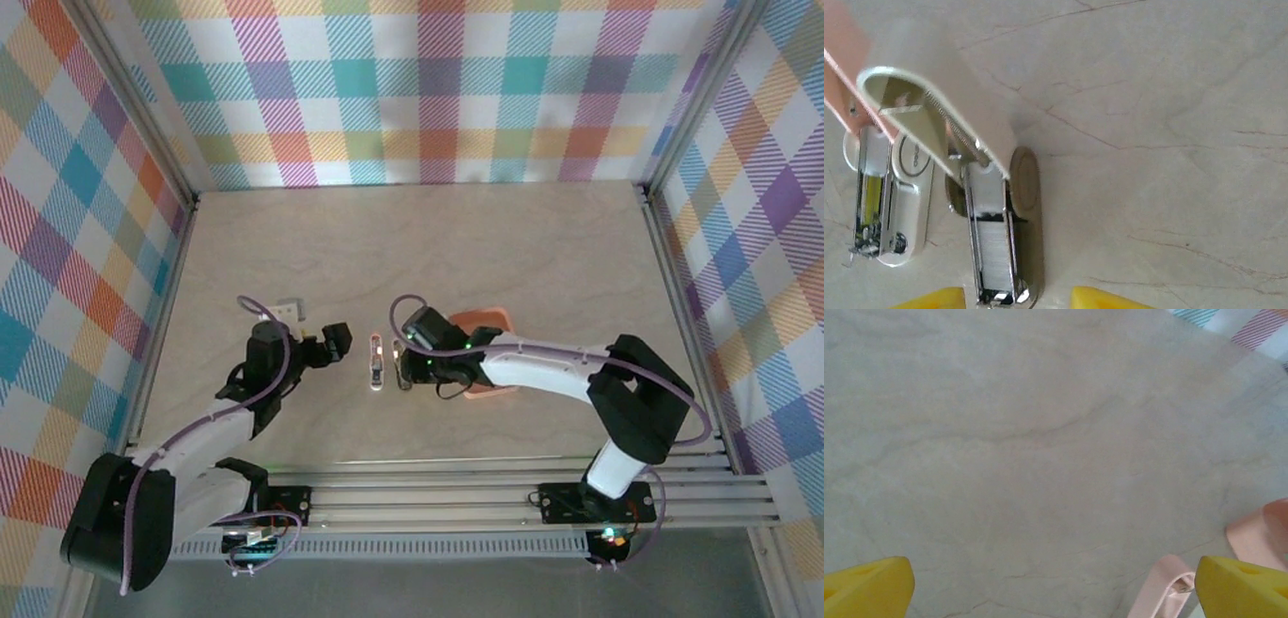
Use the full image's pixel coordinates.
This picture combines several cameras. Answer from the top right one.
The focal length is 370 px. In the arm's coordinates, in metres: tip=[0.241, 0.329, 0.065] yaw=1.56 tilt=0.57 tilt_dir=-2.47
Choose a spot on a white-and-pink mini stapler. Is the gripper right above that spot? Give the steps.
White-and-pink mini stapler: pixel (886, 199)
Spot straight below the gripper: (1066, 256)
Gap right in the image ≈ -0.069 m
Gap up in the image ≈ 0.021 m
Image right, in the arm's axes = (cos(yaw), sin(yaw)) = (cos(1.56), sin(1.56)) = (0.011, 1.000)
Image up, in the arm's axes = (-sin(yaw), cos(yaw)) = (-1.000, 0.011)
Move = gap right · image right + gap up · image up = -0.069 · (0.011, 1.000) + 0.021 · (-1.000, 0.011) = (-0.022, -0.069) m
New position = tip + move = (0.241, 0.329) + (-0.022, -0.069) = (0.219, 0.260) m
Length of the move = √((-0.022)² + (-0.069)²) = 0.072 m
Lined up (within 0.02 m)? 0.072 ≥ 0.02, so no
